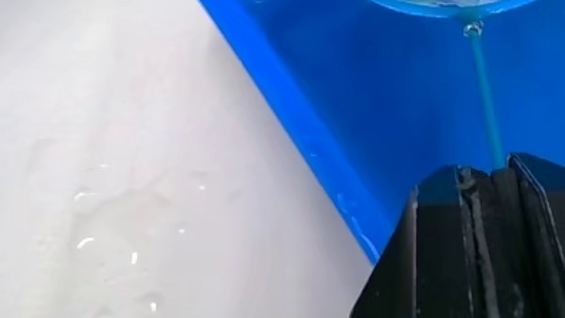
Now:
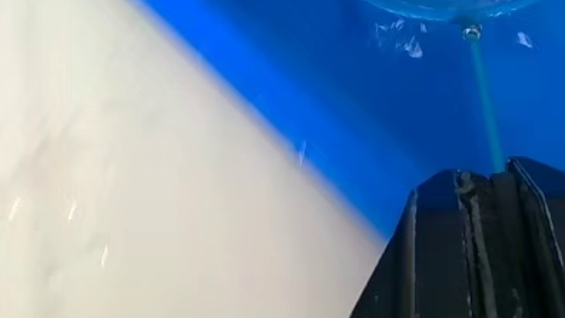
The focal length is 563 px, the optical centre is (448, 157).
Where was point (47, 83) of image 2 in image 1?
[136, 140]
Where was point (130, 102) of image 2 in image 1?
[207, 179]
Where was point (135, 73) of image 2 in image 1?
[217, 154]
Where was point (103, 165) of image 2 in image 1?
[167, 229]
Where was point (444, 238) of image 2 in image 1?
on the gripper
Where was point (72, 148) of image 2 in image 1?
[143, 205]
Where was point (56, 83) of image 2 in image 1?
[144, 142]
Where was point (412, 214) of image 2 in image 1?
on the gripper
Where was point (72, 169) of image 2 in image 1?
[138, 225]
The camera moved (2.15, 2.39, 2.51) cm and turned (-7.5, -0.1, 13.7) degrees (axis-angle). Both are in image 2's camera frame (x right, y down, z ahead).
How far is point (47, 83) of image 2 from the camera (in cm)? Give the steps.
Same point in image 1: (136, 140)
Lens distortion: too large to triangulate
Depth ≈ 22.7 cm
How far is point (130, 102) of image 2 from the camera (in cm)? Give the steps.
Same point in image 1: (207, 179)
Lens distortion: small
With the camera's turn undone = (207, 179) rotated by (7.5, 0.1, -13.7) degrees = (212, 162)
Shift in x = 212 - 130 = 82 px
Pixels from centre = 212 - 448 = -236 px
Depth = (focal length · move right - pixels from centre · move ahead) / shift = (563 · 2.15 - (-236) · 2.51) / 82 = (1210.45 - (-592.36)) / 82 = 1802.81 / 82 = 22.0 cm
